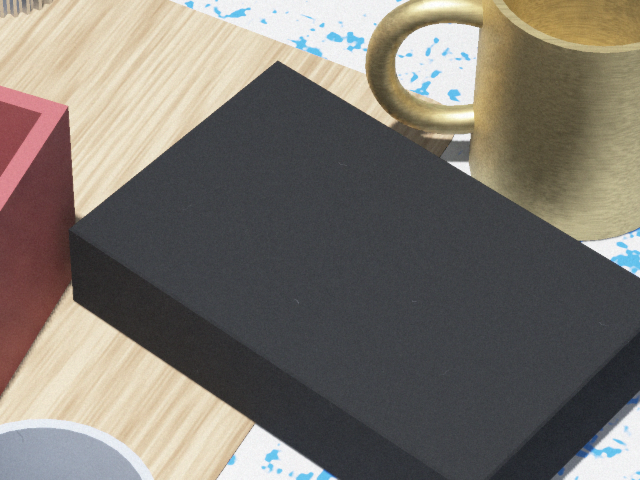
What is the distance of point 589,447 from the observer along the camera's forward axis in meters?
0.91

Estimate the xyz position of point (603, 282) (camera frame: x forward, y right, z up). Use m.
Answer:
(0.910, 0.088, -0.013)

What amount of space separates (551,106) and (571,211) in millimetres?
47

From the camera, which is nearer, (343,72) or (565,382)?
(565,382)

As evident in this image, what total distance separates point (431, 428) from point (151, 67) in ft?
0.70

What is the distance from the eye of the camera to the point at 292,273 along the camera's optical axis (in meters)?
0.91

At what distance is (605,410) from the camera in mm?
910

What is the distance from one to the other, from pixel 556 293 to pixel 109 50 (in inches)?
8.19

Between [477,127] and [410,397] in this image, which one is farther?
[477,127]

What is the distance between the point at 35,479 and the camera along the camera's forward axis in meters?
0.82

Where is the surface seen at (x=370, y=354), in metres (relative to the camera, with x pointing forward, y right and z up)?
(0.889, 0.015, -0.035)

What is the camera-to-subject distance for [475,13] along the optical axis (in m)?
0.94

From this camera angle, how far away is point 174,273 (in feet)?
2.98

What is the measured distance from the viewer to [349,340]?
89.2 centimetres

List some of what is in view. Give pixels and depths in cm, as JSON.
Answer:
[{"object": "mug", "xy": [537, 103], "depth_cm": 93.0}]

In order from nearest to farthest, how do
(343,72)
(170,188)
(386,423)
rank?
(386,423), (170,188), (343,72)

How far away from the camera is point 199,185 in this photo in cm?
93.5

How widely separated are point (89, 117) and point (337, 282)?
14.0cm
